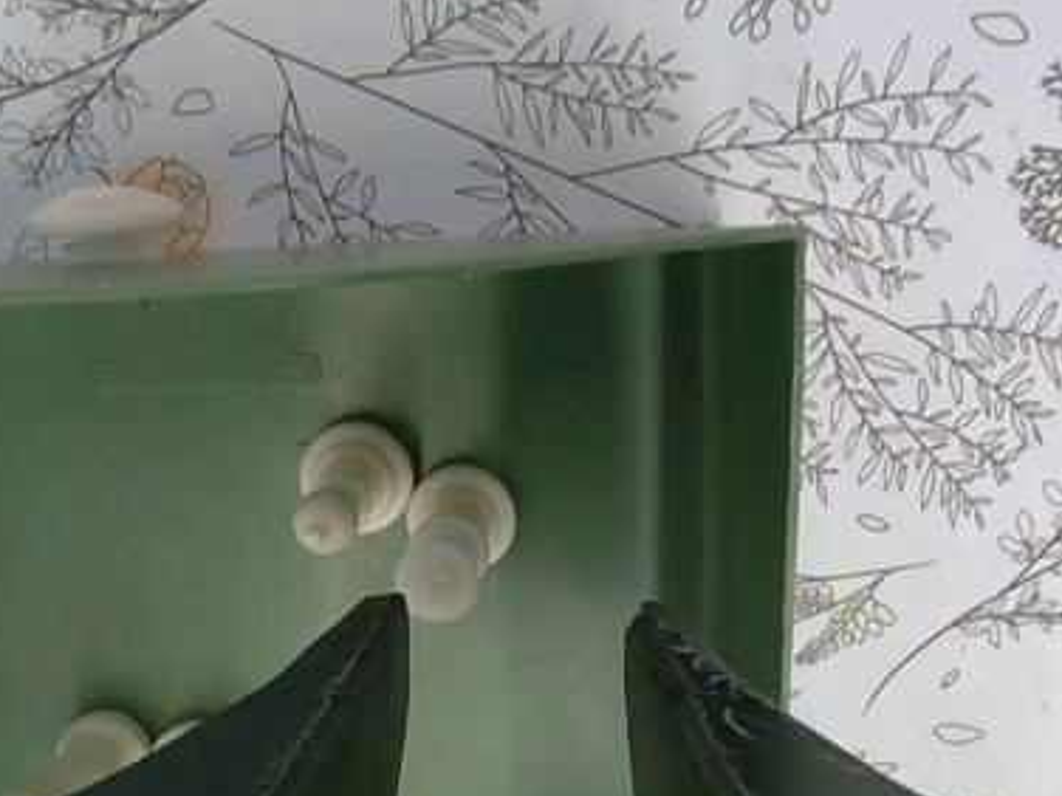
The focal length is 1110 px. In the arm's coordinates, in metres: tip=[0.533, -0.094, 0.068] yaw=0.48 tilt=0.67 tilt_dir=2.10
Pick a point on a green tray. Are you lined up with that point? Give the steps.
Green tray: pixel (552, 444)
Going straight down, the gripper lands at: (525, 532)
Gap right in the picture ≈ 0.005 m
Gap up in the picture ≈ 0.016 m
Picture right, in the arm's axes = (cos(yaw), sin(yaw)) = (cos(0.48), sin(0.48)) = (0.887, 0.462)
Picture up, in the arm's axes = (-sin(yaw), cos(yaw)) = (-0.462, 0.887)
Move = gap right × picture right + gap up × picture up = 0.005 × (0.887, 0.462) + 0.016 × (-0.462, 0.887) = (-0.003, 0.017) m
Target = tip + move = (0.533, -0.094) + (-0.003, 0.017) = (0.530, -0.077) m
Length of the move = √((-0.003)² + 0.017²) = 0.017 m
Lined up (within 0.02 m)? 0.017 < 0.02, so yes
